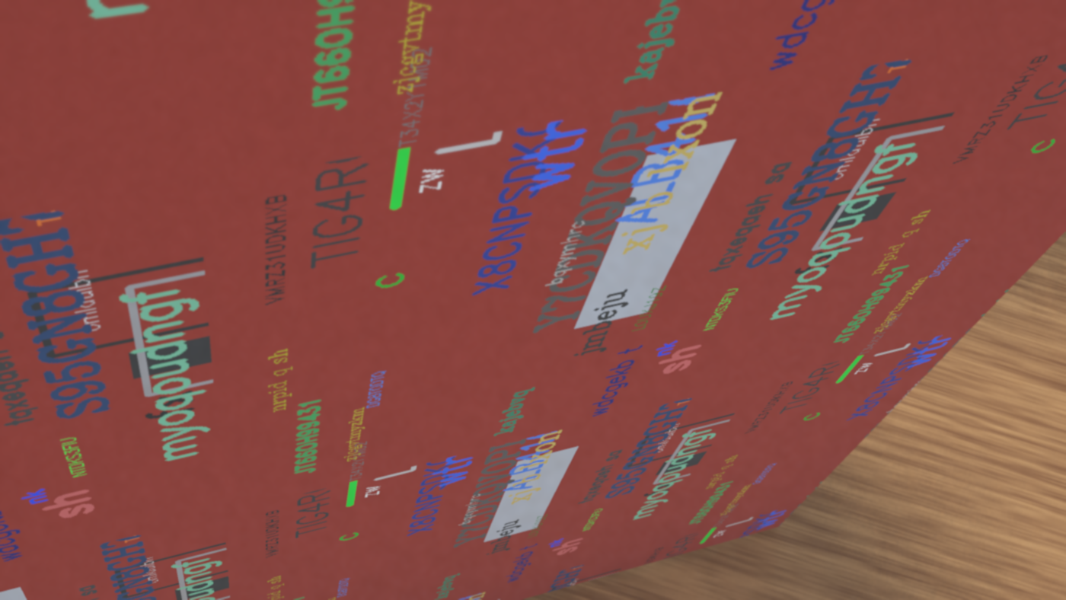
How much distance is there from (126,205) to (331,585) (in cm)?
15.5

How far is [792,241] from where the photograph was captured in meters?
0.20

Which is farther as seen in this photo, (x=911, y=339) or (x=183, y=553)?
(x=911, y=339)

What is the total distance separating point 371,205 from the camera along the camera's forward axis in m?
0.15

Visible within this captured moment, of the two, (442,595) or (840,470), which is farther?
(840,470)

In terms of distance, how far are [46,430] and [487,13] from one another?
0.09 m

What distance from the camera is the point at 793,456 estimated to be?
304 mm

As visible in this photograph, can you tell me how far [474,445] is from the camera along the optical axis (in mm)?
232

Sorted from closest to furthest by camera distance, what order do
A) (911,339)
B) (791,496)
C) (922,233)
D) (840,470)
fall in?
(922,233), (911,339), (791,496), (840,470)

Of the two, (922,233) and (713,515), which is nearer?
(922,233)

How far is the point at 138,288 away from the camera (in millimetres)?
152

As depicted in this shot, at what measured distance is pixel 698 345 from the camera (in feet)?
0.73

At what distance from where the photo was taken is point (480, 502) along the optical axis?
26.0 cm

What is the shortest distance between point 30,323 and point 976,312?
6.79 inches

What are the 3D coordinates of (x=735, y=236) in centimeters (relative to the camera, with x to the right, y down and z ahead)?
(2.8, -0.9, 19.1)

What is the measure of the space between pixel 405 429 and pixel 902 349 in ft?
0.33

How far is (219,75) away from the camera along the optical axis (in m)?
0.12

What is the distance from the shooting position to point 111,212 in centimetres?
13.7

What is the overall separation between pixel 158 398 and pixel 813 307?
10.6 centimetres

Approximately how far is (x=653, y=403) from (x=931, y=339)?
5.8 cm

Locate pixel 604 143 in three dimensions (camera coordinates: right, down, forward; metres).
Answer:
(0.008, -0.018, 0.157)

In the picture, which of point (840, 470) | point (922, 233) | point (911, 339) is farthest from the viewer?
point (840, 470)

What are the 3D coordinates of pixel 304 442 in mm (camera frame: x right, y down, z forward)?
(-34, 21, 206)
